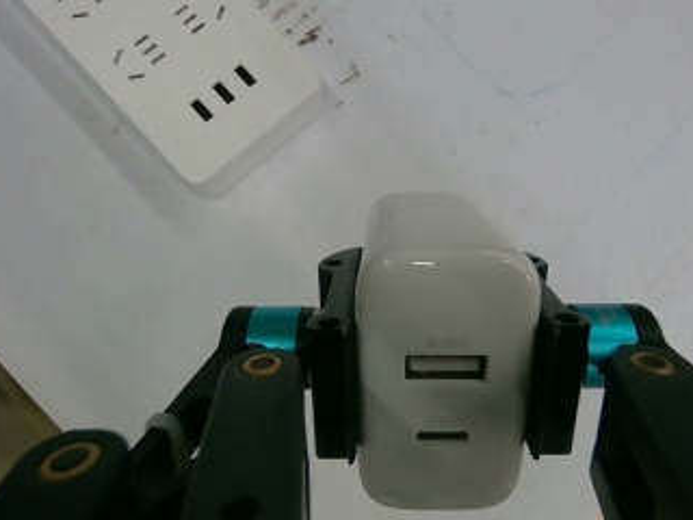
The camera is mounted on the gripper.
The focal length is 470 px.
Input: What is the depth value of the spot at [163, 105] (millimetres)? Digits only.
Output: 238
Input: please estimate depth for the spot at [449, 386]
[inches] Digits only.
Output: 3.1
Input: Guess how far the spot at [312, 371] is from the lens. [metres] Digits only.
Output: 0.078
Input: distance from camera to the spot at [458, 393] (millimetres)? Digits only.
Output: 80
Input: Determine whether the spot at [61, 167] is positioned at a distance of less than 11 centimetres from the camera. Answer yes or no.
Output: no
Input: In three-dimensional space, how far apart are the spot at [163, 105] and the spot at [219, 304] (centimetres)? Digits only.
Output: 10.5
